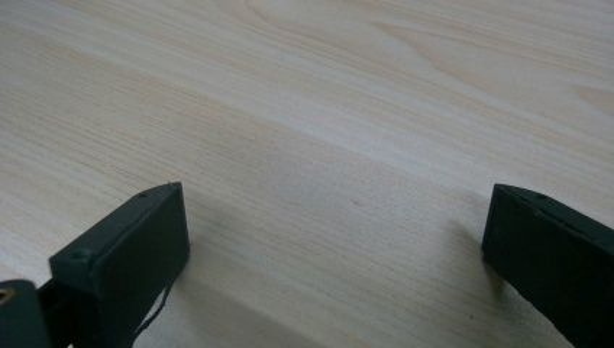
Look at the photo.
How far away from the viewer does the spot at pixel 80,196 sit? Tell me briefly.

About 10.7cm from the camera.

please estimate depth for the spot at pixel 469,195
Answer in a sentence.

That's 10.8cm.

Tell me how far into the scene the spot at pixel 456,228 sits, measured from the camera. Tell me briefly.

Somewhere near 10.3cm.

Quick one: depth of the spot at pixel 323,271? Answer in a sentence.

I'd estimate 9.6cm.

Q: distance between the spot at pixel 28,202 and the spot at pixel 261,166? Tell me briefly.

Estimated: 8.0cm.

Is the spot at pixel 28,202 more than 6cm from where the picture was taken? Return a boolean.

true

